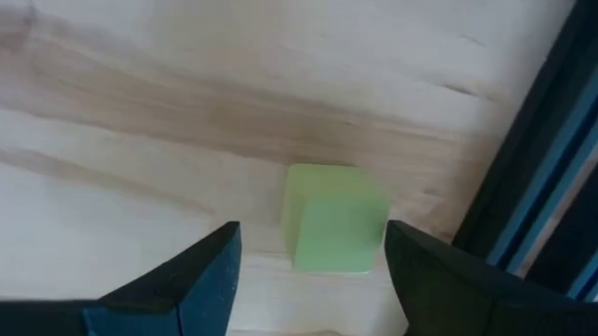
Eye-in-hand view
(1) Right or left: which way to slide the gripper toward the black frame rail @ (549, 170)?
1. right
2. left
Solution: 1.
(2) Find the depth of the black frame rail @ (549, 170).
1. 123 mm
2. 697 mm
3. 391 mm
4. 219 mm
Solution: 1.
